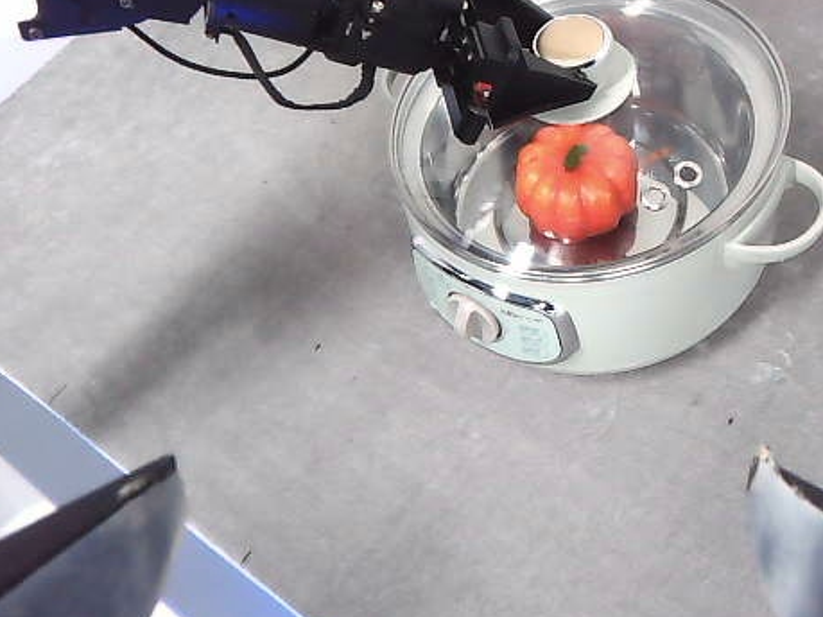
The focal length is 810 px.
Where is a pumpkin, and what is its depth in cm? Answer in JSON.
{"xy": [576, 180], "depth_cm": 50.1}
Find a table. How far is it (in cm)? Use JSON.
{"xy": [416, 434], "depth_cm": 55.5}
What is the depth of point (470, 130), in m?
0.449
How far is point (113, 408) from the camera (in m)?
0.609
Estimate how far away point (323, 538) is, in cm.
53.1
